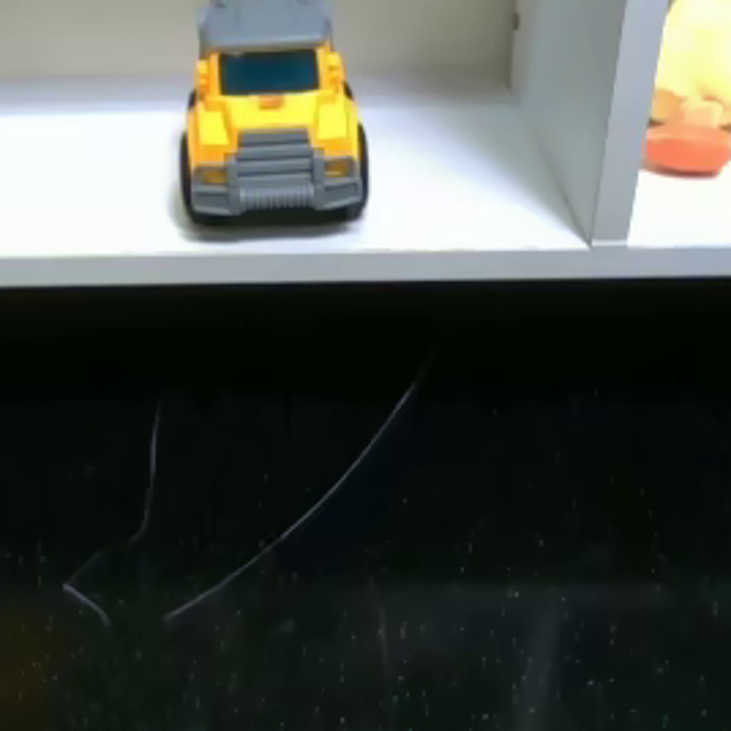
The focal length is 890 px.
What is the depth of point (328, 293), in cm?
45.3
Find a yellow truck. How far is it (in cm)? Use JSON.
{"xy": [276, 156], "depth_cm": 28.2}
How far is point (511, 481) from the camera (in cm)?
33.8
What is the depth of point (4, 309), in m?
0.455
